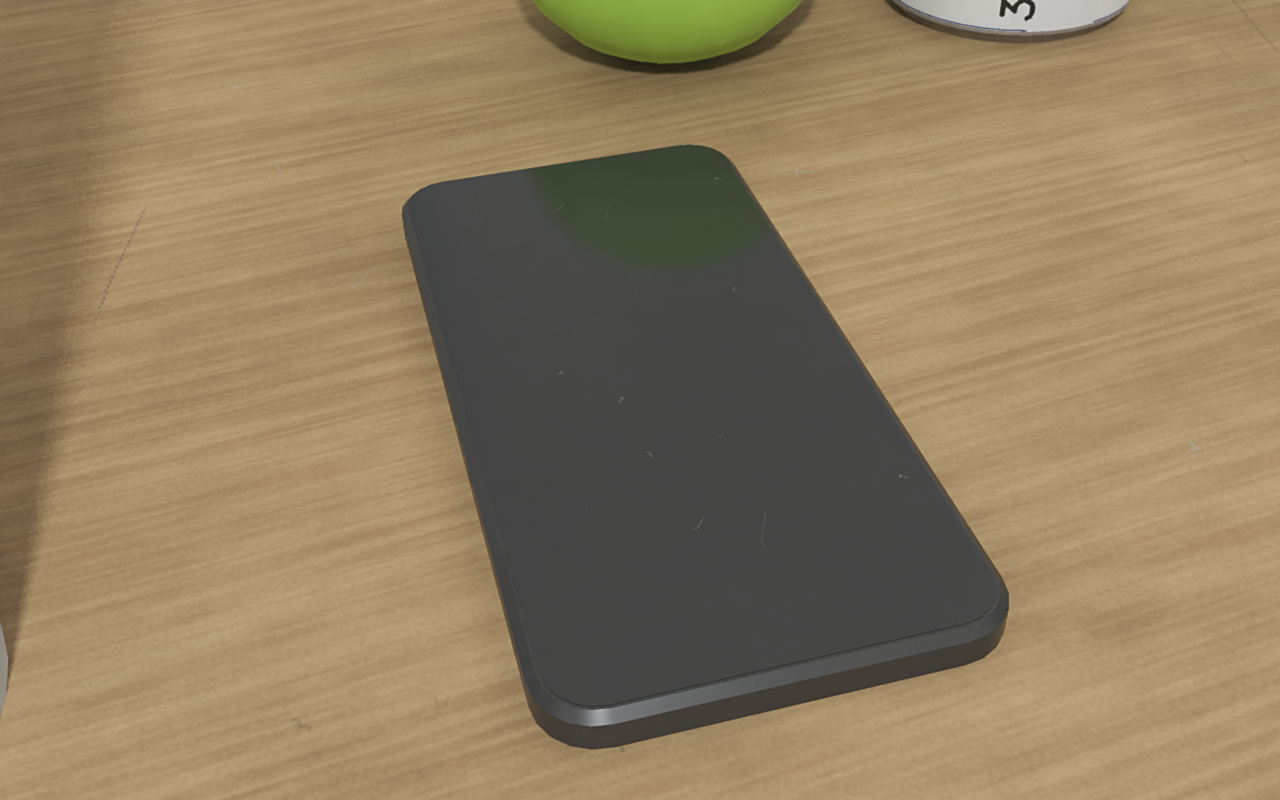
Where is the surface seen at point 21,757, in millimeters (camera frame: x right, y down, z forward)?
(-85, 49, 197)

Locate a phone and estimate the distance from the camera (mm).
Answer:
[681, 454], 231 mm

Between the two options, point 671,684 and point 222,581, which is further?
point 222,581

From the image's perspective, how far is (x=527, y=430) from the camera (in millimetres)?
237

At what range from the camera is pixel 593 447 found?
23.3 centimetres

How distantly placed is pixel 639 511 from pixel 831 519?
29 mm

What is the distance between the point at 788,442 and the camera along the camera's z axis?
233 mm

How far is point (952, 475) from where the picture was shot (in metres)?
0.24

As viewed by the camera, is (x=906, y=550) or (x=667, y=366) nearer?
(x=906, y=550)

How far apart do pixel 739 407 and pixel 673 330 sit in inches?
0.97

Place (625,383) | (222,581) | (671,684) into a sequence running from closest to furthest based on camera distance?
(671,684), (222,581), (625,383)

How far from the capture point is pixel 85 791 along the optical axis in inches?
7.59

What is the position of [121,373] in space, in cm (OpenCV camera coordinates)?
(-9.6, -0.5, 26.5)

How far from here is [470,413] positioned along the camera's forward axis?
24.1cm

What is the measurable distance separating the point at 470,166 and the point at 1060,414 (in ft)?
0.47

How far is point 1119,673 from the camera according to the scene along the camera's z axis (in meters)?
0.20

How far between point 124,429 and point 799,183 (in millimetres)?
149

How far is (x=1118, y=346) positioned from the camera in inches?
10.40
